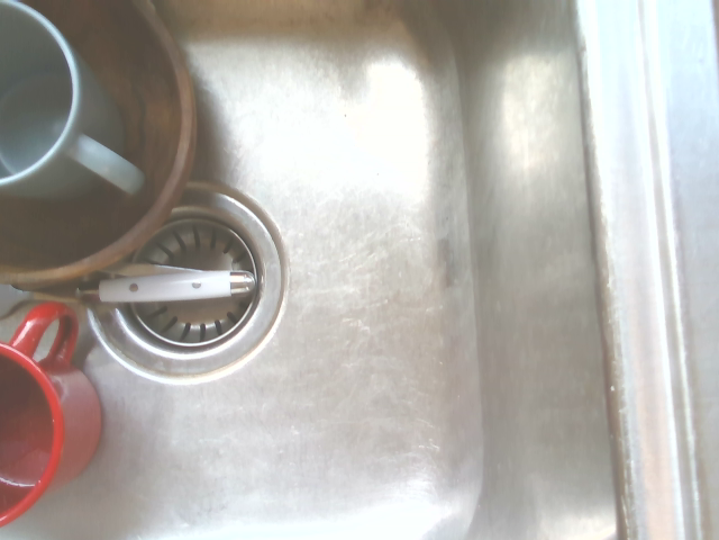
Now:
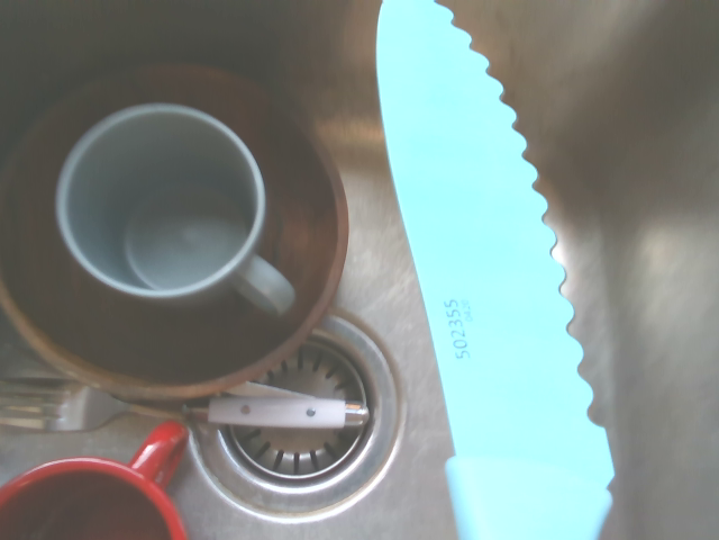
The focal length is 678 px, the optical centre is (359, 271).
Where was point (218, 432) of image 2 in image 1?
[116, 311]
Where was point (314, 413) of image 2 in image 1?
[199, 285]
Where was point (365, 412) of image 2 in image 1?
[252, 279]
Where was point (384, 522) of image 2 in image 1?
[276, 374]
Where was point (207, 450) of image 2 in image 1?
[108, 327]
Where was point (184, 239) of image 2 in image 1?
[54, 133]
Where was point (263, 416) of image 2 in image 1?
[151, 292]
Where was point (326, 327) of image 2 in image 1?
[207, 204]
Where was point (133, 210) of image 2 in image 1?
out of view
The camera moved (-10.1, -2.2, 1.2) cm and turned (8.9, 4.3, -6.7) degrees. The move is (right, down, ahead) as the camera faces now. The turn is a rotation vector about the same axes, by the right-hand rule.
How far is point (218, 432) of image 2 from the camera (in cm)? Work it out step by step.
Same point in image 1: (116, 311)
Lens distortion: small
Without the rotation = (116, 311) rotated by (-8.9, -4.3, 6.7) degrees = (42, 388)
Shift in x = 42 - 218 = -176 px
Pixels from centre = 42 - 359 = -317 px
Depth = (focal length * move right - pixels from centre * move ahead) / shift = (678 * (-10.1) - (-317) * 1.2) / (-176) = (-6847.8 - (-380.4)) / (-176) = -6467.4 / (-176) = 36.7 cm
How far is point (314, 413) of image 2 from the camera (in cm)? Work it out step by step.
Same point in image 1: (199, 285)
Lens distortion: small
Without the rotation = (199, 285) rotated by (-8.9, -4.3, 6.7) degrees = (135, 370)
Shift in x = 135 - 314 = -179 px
Pixels from centre = 135 - 359 = -224 px
Depth = (focal length * move right - pixels from centre * move ahead) / shift = (678 * (-10.1) - (-224) * 1.2) / (-179) = (-6847.8 - (-268.8)) / (-179) = -6579 / (-179) = 36.8 cm
